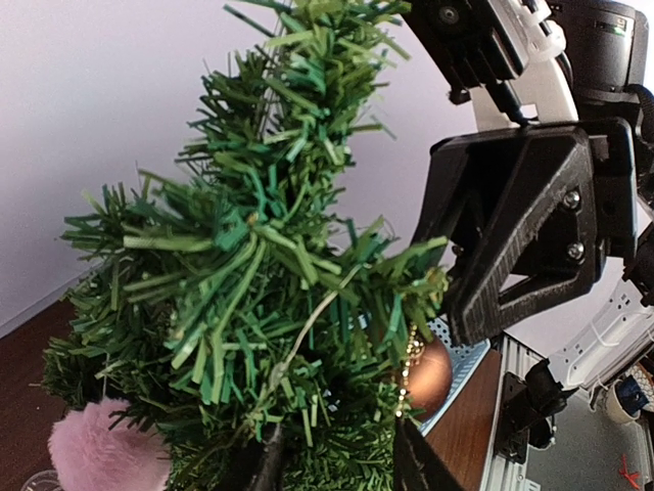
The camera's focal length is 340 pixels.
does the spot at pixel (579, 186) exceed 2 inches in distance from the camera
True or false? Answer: True
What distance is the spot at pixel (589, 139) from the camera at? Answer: I'd estimate 103 millimeters.
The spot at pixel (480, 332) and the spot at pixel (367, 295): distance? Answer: Roughly 39 millimeters in a straight line.
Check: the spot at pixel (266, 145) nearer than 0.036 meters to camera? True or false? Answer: False
